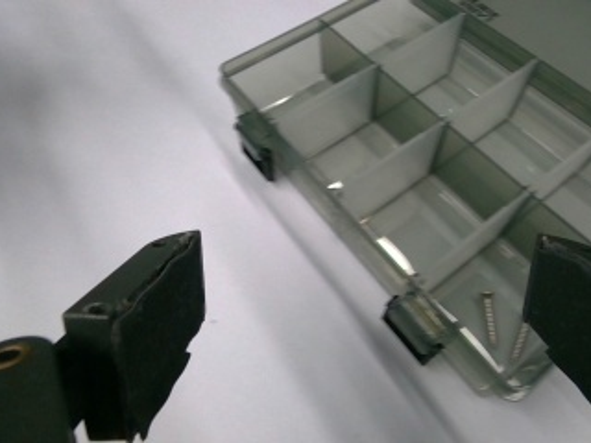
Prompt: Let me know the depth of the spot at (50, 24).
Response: approx. 310 millimetres

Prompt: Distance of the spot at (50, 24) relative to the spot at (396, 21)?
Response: approx. 253 millimetres

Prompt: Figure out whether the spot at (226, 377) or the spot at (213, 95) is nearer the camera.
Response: the spot at (226, 377)

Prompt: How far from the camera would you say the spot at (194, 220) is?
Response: approx. 216 millimetres

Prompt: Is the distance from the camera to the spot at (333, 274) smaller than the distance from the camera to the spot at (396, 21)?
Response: yes

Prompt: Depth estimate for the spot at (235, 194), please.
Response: approx. 220 millimetres

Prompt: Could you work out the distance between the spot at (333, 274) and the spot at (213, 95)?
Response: approx. 142 millimetres

